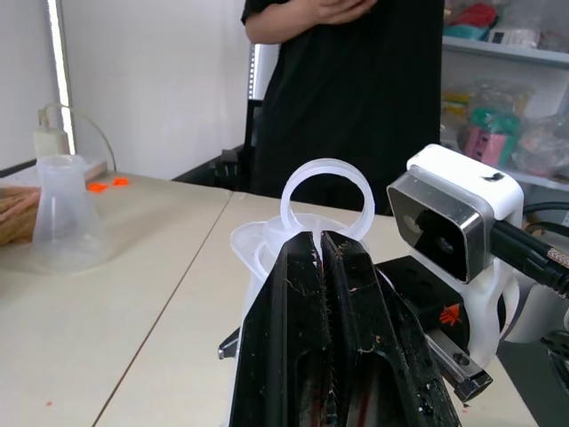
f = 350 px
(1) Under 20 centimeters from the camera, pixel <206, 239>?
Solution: No.
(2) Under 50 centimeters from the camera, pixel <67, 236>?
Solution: Yes.
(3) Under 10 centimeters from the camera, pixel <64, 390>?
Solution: No.
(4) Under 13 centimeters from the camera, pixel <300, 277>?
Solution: Yes.
